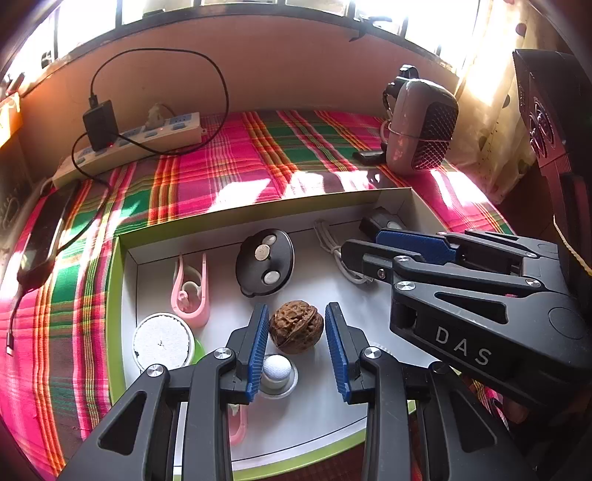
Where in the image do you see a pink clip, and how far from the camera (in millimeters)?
(188,292), 127 millimeters

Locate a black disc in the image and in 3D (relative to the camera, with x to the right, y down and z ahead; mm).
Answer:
(265,262), at (-19, 7, 138)

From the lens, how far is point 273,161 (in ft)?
0.821

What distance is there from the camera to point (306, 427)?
3.87 inches

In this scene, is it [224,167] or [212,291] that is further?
[224,167]

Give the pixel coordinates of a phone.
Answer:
(40,236)

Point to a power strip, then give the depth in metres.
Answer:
[131, 152], 0.225 metres

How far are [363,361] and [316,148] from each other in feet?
0.902

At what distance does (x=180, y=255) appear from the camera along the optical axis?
5.34 inches

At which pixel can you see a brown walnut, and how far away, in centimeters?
[296,327], 11.1 centimeters

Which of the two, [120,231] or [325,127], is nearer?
[120,231]

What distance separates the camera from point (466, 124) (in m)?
0.456

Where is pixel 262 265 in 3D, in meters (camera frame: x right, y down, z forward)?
(-0.021, 0.008, 0.138)

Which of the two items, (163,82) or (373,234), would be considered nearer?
(373,234)

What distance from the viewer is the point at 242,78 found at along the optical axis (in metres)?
0.306

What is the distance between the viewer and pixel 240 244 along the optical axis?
0.544 ft

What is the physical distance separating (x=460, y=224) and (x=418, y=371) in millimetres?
238

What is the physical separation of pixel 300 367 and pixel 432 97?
0.288m

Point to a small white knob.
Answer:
[278, 370]

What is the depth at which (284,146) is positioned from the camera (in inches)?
10.95

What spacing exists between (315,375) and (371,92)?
527 mm

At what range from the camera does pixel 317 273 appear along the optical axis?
16.0cm

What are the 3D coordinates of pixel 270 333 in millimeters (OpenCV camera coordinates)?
(-14, 44, 118)
